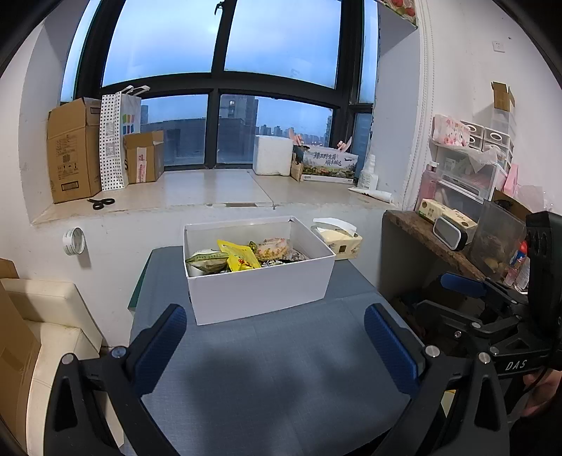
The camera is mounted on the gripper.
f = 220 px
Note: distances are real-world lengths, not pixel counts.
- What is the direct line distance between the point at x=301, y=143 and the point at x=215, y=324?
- 95.2 centimeters
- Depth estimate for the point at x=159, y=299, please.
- 40.7 centimeters
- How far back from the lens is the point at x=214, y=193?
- 66.0 centimeters
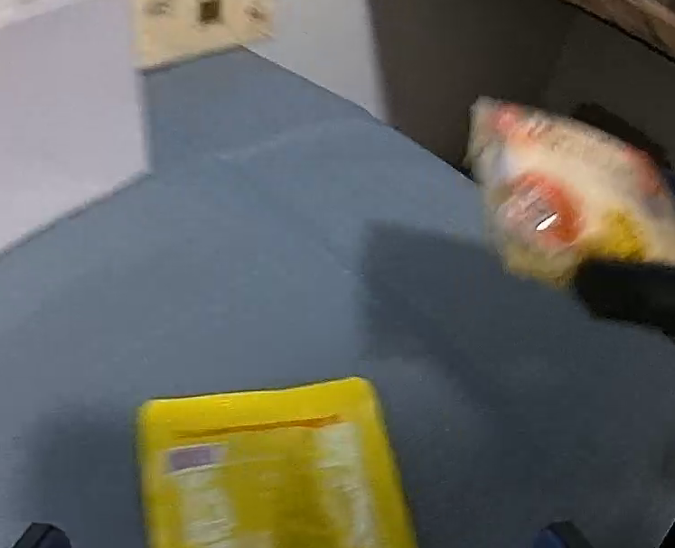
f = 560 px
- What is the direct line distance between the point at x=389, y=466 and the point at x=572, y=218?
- 10.5 centimeters
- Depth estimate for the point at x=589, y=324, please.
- 26.2 centimeters
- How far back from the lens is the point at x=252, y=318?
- 23.7 centimeters
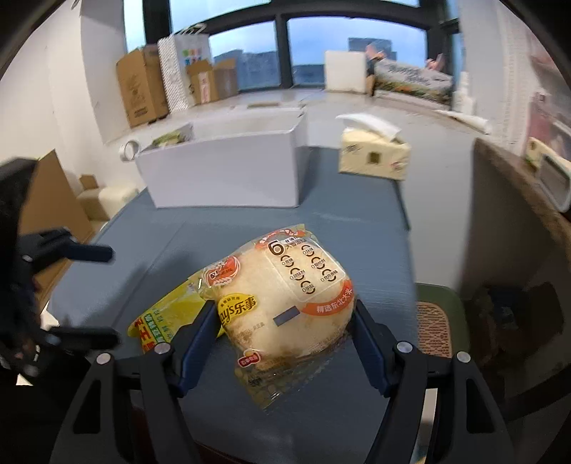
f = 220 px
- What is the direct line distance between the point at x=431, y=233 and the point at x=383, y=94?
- 50.7 centimeters
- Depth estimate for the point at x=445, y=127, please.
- 35.9 centimeters
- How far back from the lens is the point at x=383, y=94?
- 56.8 centimeters
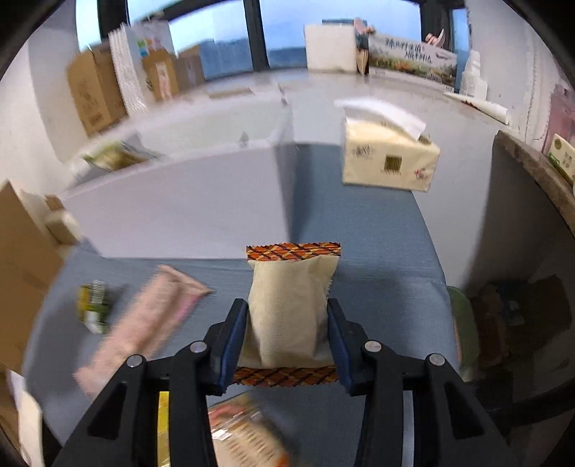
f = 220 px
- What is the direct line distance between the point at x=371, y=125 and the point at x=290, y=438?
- 34.2 centimeters
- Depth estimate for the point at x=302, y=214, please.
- 25.8 centimeters
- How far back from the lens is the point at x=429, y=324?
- 15.4 centimeters
